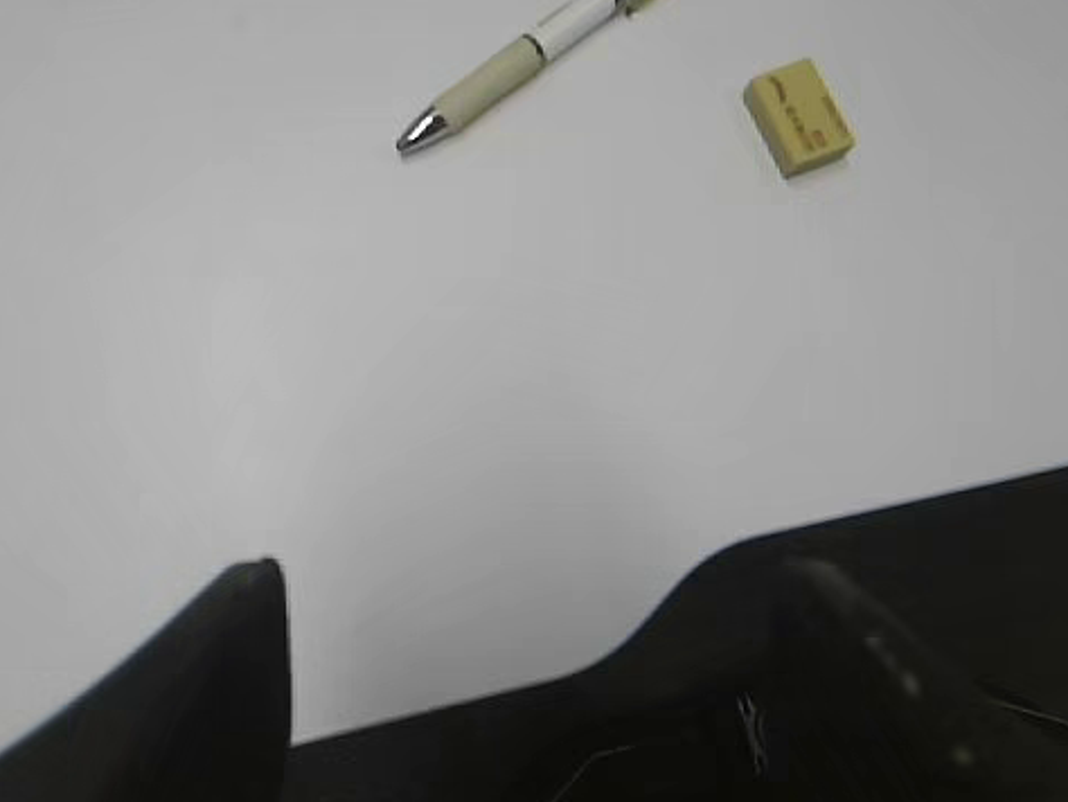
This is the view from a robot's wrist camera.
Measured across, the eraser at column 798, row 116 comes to 2.4 cm.
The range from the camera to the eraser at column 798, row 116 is 34.1 cm.
